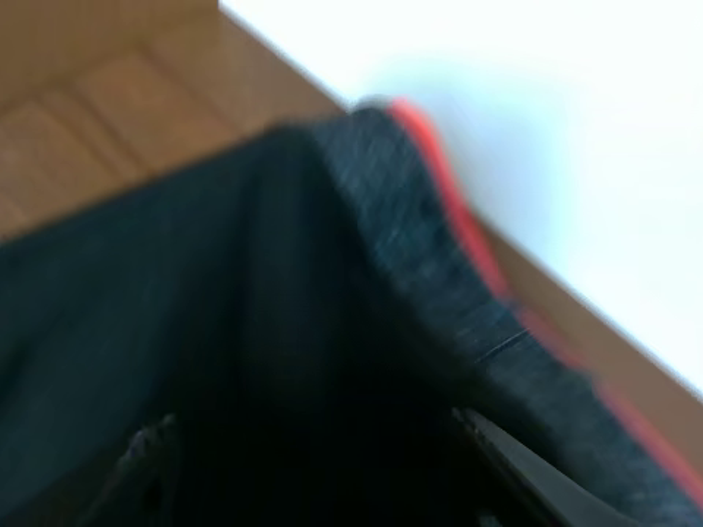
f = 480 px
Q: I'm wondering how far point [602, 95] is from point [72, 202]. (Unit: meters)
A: Somewhere around 0.285 m.
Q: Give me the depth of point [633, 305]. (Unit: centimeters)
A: 30.0 cm or so.
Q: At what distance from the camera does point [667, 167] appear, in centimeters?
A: Roughly 23.9 cm from the viewpoint.
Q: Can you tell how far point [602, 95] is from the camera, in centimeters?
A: Roughly 23.7 cm.
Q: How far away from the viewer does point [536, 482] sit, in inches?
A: The camera is 2.6 in from point [536, 482].
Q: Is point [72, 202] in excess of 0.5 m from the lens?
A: No.
